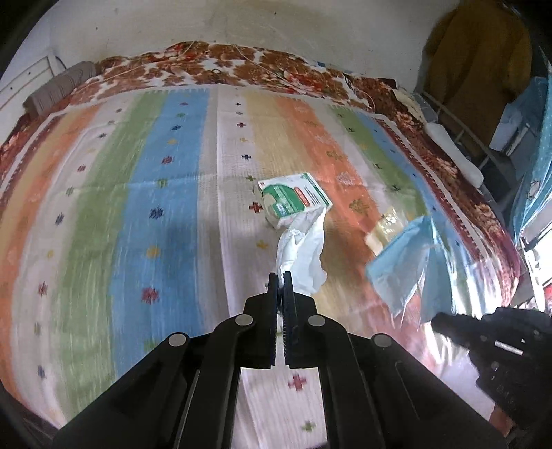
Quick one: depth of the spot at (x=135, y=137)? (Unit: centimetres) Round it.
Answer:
34
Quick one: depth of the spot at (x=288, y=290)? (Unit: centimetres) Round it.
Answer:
10
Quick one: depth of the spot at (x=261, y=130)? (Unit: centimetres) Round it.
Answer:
43
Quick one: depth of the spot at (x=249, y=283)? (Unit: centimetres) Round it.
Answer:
24
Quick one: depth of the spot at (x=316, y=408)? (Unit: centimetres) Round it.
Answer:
17
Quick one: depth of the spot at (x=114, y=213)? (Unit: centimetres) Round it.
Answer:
24
